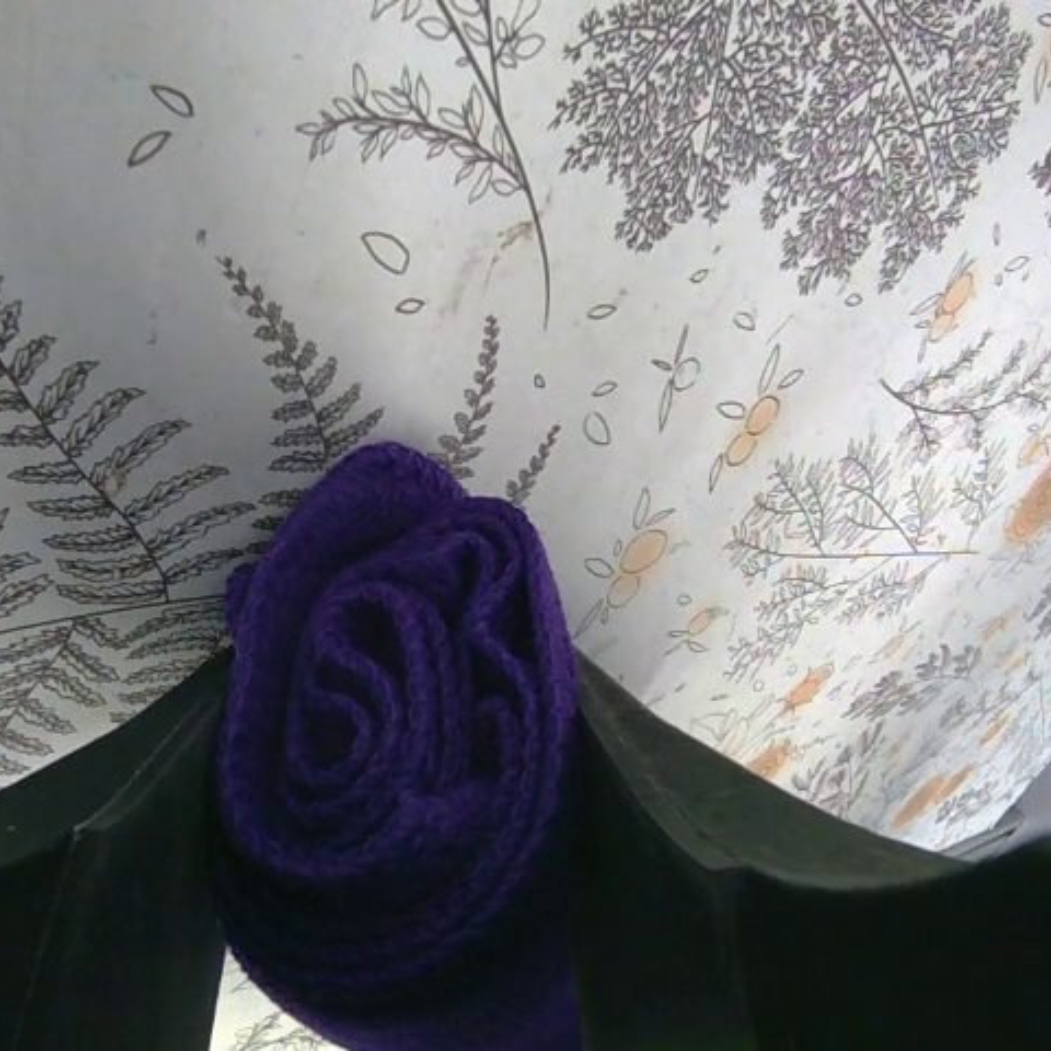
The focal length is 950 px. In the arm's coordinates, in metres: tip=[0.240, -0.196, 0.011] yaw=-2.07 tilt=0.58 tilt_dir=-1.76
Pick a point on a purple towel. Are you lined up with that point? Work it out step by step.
Purple towel: at (399, 717)
Where the gripper would land: (356, 608)
Offset right in the image: about -0.012 m, ignoring height (the point only appears right of the landing spot because of the viewpoint)
Offset up in the image: about 0.018 m, ignoring height (the point only appears below the landing spot because of the viewpoint)
Image right, in the arm's axes = (cos(yaw), sin(yaw)) = (cos(-2.07), sin(-2.07)) = (-0.479, -0.878)
Image up, in the arm's axes = (-sin(yaw), cos(yaw)) = (0.878, -0.479)
Move = offset right * image right + offset up * image up = -0.012 * (-0.479, -0.878) + 0.018 * (0.878, -0.479) = (0.022, 0.002) m
Target = tip + move = (0.240, -0.196) + (0.022, 0.002) = (0.262, -0.194) m
Length of the move = sqrt(0.022^2 + 0.002^2) = 0.022 m
Lined up (within 0.02 m)? 0.022 >= 0.02, so no
